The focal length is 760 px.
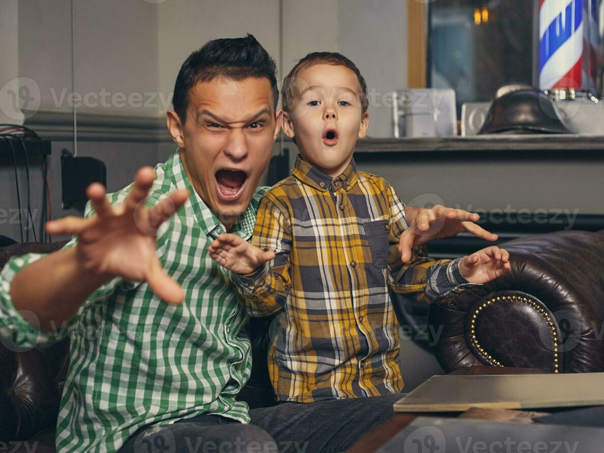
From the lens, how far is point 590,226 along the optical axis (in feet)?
8.66

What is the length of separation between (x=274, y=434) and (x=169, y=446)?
232mm

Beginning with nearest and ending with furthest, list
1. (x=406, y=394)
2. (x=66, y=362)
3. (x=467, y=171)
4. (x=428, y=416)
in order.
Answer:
(x=428, y=416) → (x=406, y=394) → (x=66, y=362) → (x=467, y=171)

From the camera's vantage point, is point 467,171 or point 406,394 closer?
point 406,394

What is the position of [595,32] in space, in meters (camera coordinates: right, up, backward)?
(1.16, 0.77, -2.97)

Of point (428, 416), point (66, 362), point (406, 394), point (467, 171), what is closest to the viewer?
point (428, 416)

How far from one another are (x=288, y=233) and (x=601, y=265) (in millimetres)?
975

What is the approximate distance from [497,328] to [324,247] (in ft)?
1.65

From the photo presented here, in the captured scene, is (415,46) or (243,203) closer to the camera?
(243,203)

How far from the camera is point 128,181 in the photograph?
287 cm

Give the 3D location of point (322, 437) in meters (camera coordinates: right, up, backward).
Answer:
(0.03, -0.34, -1.23)

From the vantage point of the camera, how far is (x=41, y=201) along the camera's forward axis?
243 centimetres

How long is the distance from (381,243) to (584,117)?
62.7 inches

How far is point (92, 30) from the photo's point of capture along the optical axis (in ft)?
8.57

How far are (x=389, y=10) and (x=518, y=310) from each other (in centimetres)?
184

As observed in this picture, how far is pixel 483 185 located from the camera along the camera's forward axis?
281 centimetres

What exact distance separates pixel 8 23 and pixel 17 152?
0.39 meters

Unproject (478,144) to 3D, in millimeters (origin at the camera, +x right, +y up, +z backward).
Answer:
(625, 290, -2670)

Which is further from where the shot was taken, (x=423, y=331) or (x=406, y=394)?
(x=423, y=331)

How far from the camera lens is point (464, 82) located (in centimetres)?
326

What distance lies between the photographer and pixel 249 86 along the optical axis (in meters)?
1.27

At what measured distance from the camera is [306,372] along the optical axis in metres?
1.35

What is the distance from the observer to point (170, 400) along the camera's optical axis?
1179mm
